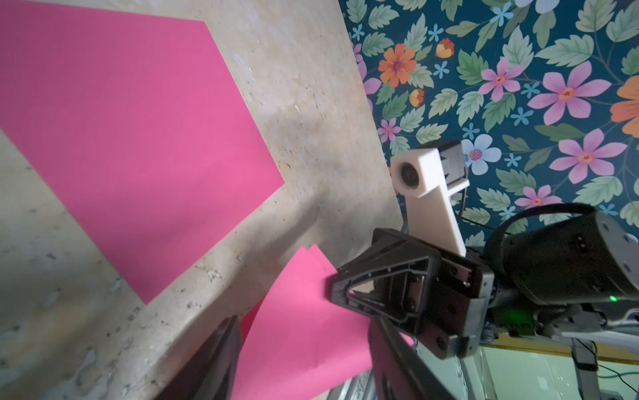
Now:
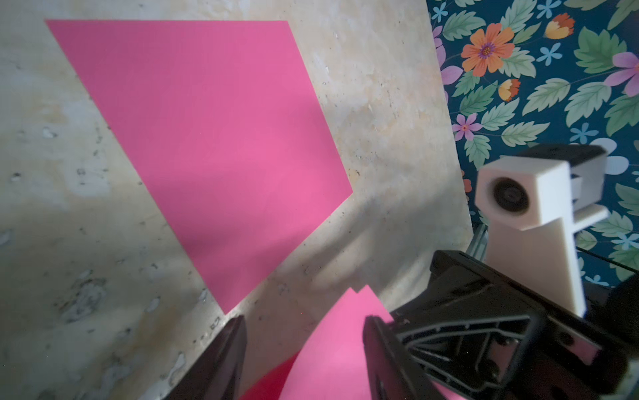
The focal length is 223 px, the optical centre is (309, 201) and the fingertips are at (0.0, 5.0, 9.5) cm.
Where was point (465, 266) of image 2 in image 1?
[392, 234]
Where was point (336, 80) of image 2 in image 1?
[260, 80]
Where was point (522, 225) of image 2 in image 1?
[418, 194]
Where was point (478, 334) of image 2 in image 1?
[399, 276]
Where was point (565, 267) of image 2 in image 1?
[448, 222]
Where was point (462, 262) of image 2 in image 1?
[390, 233]
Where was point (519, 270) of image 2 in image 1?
[423, 231]
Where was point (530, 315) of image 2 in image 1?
[429, 256]
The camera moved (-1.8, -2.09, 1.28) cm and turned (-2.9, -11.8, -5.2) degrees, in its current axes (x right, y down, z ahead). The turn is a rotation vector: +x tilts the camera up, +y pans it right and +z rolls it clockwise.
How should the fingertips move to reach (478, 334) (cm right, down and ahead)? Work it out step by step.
Same point in image 1: (399, 276)
Lens distortion: small
Corrected for the turn = (399, 276) rotated by (2.9, 11.8, 5.2) degrees = (448, 282)
Disparity in y = 282 - 334 = -52 px
Pixels from centre = 282 - 201 = 81 px
Depth = (focal length × move down - pixels from centre × move ahead) / disparity = (223 × (-2.09) - 81 × 1.28) / (-52) = (-466.07 - 103.68) / (-52) = -569.75 / (-52) = 11.0 cm
Right of the camera ≈ 8.4 cm
Down from the camera ≈ 6.2 cm
From the fingertips = (right, down, depth) - fingertips = (8.4, 6.2, 11.0) - (0.0, 5.0, 9.5) = (8.4, 1.2, 1.5) cm
Would closing now pinch that exact spot? no
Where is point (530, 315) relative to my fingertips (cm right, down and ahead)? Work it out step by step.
Same point in image 1: (429, 256)
Lens distortion: small
Corrected for the turn = (429, 256) rotated by (2.9, 11.8, 5.2) degrees = (488, 266)
Disparity in y = 266 - 315 = -49 px
Pixels from centre = 266 - 201 = 65 px
Depth = (focal length × move down - pixels from centre × move ahead) / disparity = (223 × (-2.09) - 65 × 1.28) / (-49) = (-466.07 - 83.2) / (-49) = -549.27 / (-49) = 11.2 cm
Right of the camera ≈ 11.2 cm
Down from the camera ≈ 5.4 cm
From the fingertips = (right, down, depth) - fingertips = (11.2, 5.4, 11.2) - (0.0, 5.0, 9.5) = (11.2, 0.4, 1.7) cm
Would closing now pinch that exact spot? no
